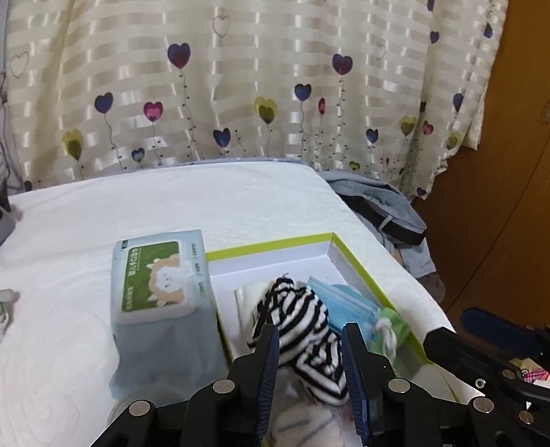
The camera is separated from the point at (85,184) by 42.6 cm.
